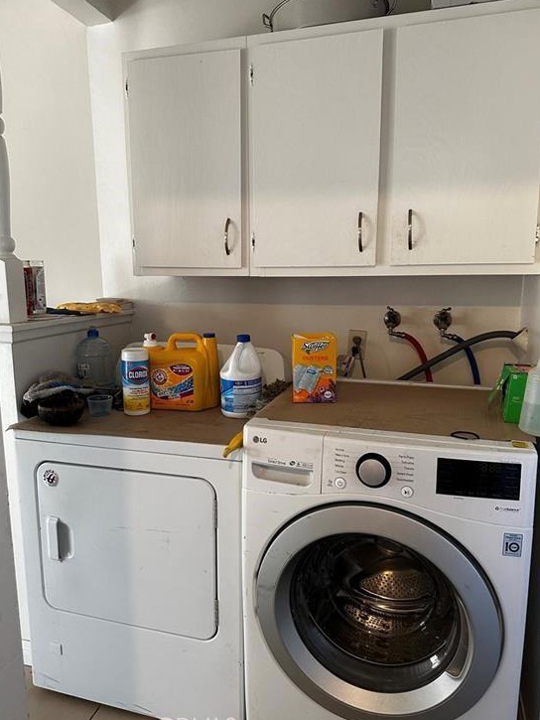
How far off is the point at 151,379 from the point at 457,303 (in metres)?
1.18

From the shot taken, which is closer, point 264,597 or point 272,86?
point 264,597

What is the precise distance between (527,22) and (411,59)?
32 cm

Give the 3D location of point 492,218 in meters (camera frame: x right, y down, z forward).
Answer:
(0.69, -0.43, 1.51)

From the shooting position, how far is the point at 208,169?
68.6 inches

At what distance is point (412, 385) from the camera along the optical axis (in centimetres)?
176

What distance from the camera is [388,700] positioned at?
123 centimetres

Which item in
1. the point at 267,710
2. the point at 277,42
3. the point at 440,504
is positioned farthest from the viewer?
the point at 277,42

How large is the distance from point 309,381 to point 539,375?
62 cm

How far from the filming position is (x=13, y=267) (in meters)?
1.58

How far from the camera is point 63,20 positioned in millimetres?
2114

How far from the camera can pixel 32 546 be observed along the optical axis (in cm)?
154

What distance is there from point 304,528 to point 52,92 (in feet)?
7.11

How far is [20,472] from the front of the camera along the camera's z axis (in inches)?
59.9

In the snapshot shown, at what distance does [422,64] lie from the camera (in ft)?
4.90

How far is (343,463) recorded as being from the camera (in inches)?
46.8

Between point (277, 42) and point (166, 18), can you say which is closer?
point (277, 42)

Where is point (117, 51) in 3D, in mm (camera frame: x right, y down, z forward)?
(-650, -1316, 2077)

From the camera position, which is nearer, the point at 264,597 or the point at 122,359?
the point at 264,597

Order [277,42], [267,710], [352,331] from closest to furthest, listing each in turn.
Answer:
[267,710] → [277,42] → [352,331]

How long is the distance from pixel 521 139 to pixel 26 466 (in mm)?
1794

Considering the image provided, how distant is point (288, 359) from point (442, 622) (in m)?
1.09

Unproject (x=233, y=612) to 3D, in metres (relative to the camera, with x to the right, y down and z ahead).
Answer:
(-0.10, 0.72, 1.39)
